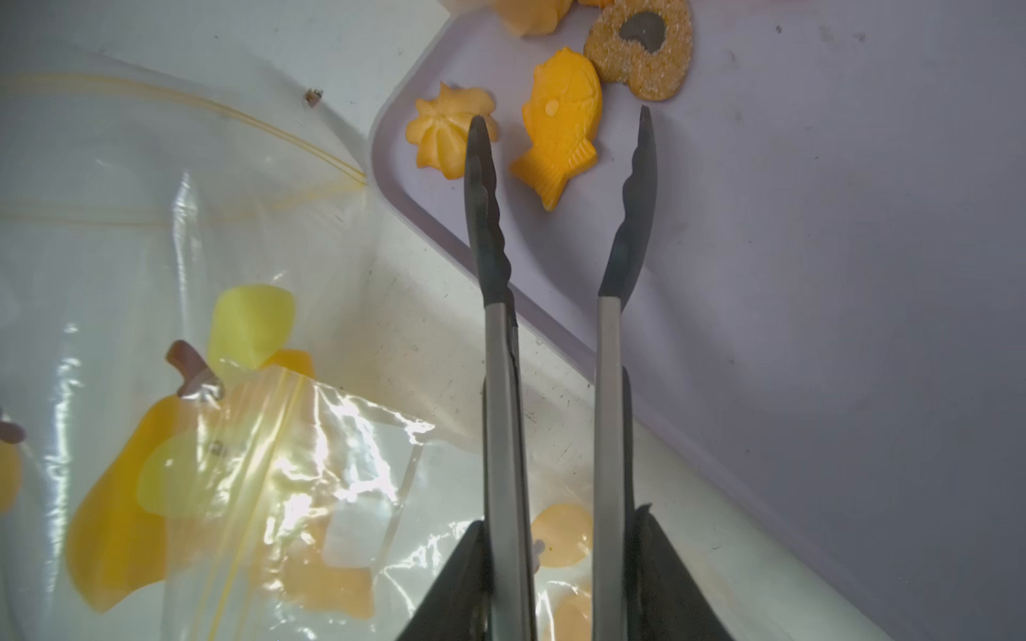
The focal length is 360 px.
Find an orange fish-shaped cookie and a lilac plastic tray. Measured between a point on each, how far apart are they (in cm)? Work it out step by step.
Orange fish-shaped cookie: pixel (564, 105), depth ≈ 16.2 cm
Lilac plastic tray: pixel (824, 323), depth ≈ 15.2 cm
Difference across the image ≈ 14.3 cm
Depth difference = 16.2 - 15.2 = 1.0 cm
Straight-line distance = sqrt(difference across the image^2 + depth difference^2) = sqrt(14.3^2 + 1.0^2) = 14.3 cm
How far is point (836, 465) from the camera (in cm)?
14.7
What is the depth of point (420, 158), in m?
0.174
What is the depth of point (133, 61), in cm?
20.4
